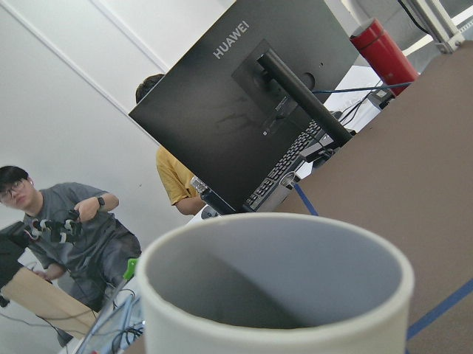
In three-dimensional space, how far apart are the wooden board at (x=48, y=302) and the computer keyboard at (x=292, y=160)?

Approx. 123.9 centimetres.

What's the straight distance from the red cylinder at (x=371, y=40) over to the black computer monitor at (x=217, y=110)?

Approx. 34.5 centimetres.

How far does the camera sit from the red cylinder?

Approx. 69.4 centimetres.

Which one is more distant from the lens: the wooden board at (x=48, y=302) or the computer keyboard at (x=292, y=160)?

The wooden board.

